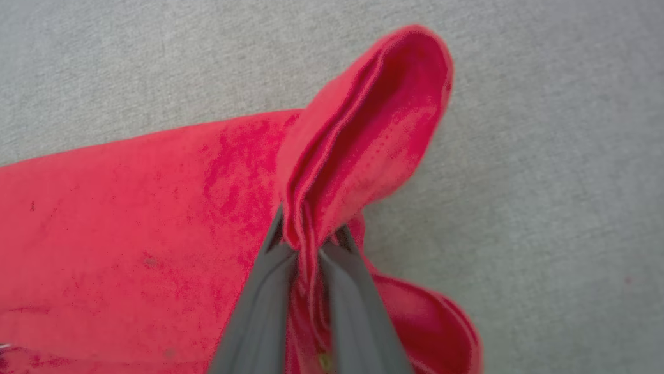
Report the depth value at the surface at (437, 6). Report lengths in cm. Return JSON.
Answer: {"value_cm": 16.0}
Estimate depth: the surface at (495, 362). Report lengths in cm. Return JSON.
Answer: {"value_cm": 13.2}
How far into the scene is the surface at (45, 311), counting from the camera, in cm? Return JSON.
Answer: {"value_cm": 14.7}
From the viewpoint of this shot, is the surface at (447, 157) under 30 cm away? Return JSON.
Answer: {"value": true}
